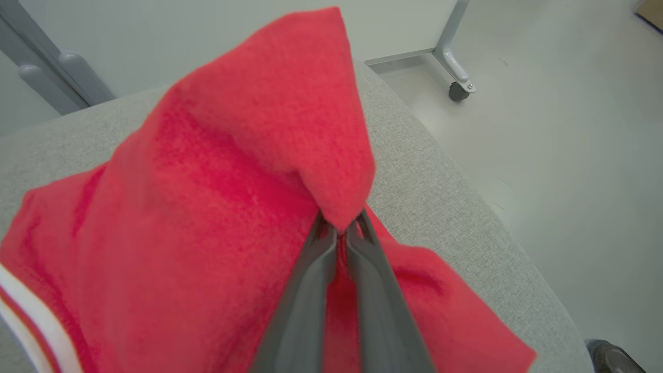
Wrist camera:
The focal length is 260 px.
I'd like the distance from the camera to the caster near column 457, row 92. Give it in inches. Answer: 31.5
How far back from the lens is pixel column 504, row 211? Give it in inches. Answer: 24.6
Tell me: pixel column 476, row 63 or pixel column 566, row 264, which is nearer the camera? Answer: pixel column 566, row 264
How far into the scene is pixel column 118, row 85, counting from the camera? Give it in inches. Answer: 21.2
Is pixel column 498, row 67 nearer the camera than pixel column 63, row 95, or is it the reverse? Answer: pixel column 63, row 95
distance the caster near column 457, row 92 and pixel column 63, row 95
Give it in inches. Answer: 39.4
